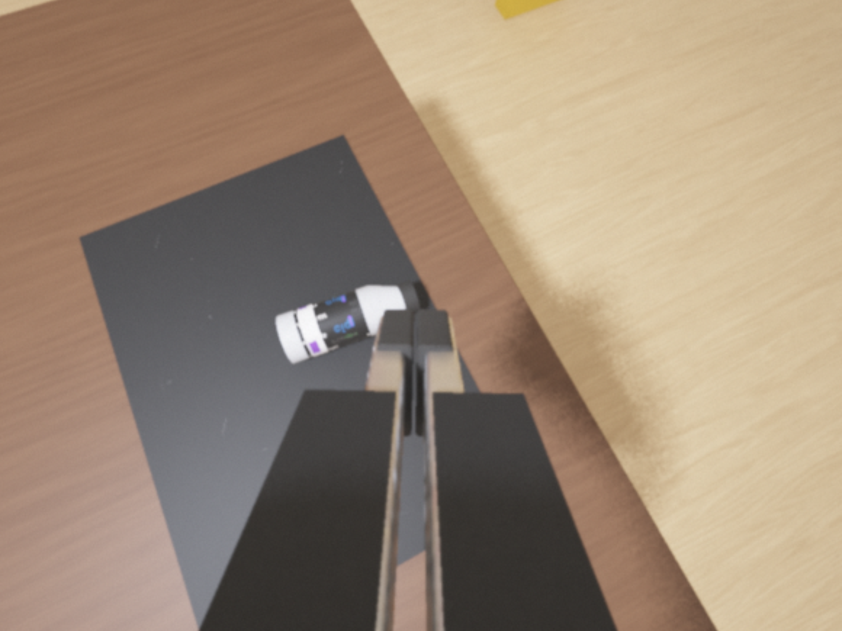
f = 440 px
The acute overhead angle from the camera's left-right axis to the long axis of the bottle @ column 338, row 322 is 21°.
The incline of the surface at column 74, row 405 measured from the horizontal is 0°.
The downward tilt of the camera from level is 74°.
